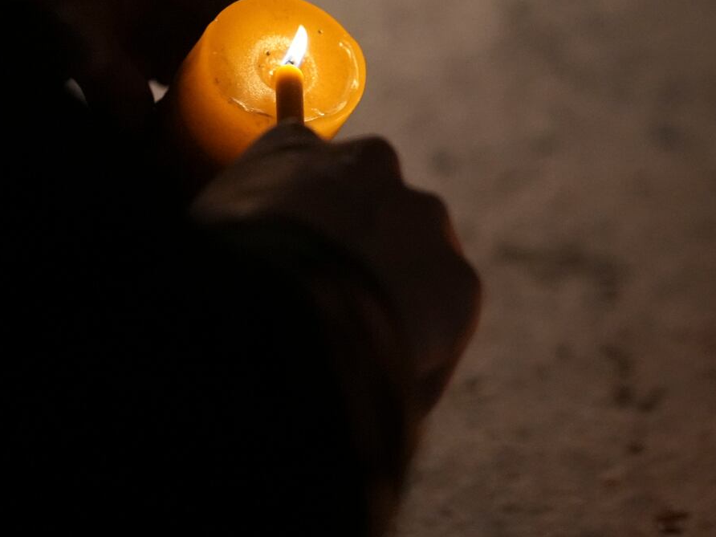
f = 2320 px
1. What distance is the yellow candle at x=263, y=75 from the camera at? A rough figure will do.
Roughly 651 millimetres.
2. From the camera's viewpoint, is the spot at pixel x=648, y=446 closer in than the spot at pixel x=242, y=266?
no
3. Could you estimate how far the spot at pixel x=346, y=178 is from the camera? A rough figure will do.
Looks like 610 millimetres.
4. Guess how far the spot at pixel x=309, y=441 is from the lens. A rough figure will do.
Looks like 582 millimetres.
5. Taking depth into account, what's the distance between the yellow candle at x=263, y=75 and the spot at pixel x=648, y=446? A rough figure will do.
approx 239 millimetres
6. Quick check: how far is the spot at pixel x=309, y=441 from the spot at pixel x=346, y=178? A rough figure will do.
They're about 73 millimetres apart.
